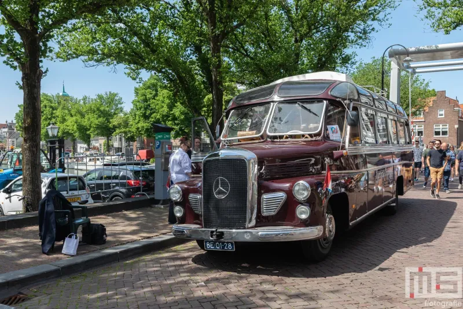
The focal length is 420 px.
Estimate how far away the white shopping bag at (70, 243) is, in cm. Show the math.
Edge pixels: (73, 233), (68, 255)
Real size: about 37.3 cm
Apparent size = sqrt((73 - 68)^2 + (255 - 233)^2) = 23 px
Distance from the camera = focal length * real size / apparent size = 420 * 37.3 / 23 = 681.1 cm
